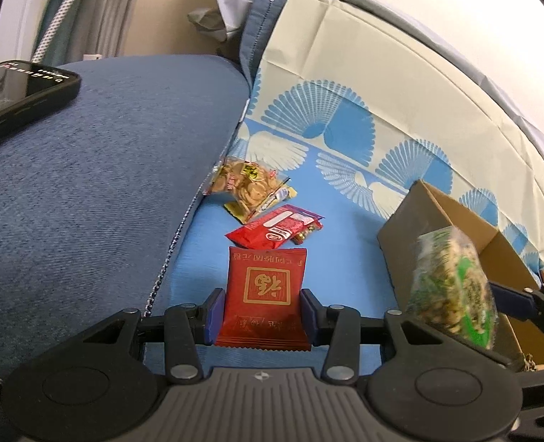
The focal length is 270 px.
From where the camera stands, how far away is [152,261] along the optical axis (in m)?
0.16

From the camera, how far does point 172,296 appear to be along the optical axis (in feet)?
0.76

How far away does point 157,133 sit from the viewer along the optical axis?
0.15 m

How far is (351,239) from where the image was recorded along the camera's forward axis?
1.376 feet

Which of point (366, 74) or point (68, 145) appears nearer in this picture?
point (68, 145)

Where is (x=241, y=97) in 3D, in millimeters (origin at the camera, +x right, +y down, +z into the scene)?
(-54, -224, 440)

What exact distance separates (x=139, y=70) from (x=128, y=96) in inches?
2.63

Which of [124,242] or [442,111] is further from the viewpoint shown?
[442,111]

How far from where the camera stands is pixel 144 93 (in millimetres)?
160

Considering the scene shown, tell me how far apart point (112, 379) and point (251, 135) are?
579mm

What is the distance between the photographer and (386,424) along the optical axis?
0.04m

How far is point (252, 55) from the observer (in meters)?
0.50

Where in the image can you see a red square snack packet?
(266, 289)

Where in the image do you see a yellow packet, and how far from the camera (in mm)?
(285, 196), 413 mm

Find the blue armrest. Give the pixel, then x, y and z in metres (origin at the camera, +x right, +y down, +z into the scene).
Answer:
[92,206], at (-0.074, -0.007, 0.092)

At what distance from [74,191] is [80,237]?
0.02m

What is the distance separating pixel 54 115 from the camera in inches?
3.41

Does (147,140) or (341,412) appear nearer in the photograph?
(341,412)

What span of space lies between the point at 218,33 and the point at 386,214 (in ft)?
1.93

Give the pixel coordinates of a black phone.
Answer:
(25, 89)

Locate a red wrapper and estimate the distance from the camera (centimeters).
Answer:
[275,230], 32.6 centimeters

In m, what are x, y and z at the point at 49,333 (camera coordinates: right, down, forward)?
(-0.074, 0.037, 0.059)

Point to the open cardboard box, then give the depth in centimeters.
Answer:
[407, 239], 36.6 centimeters
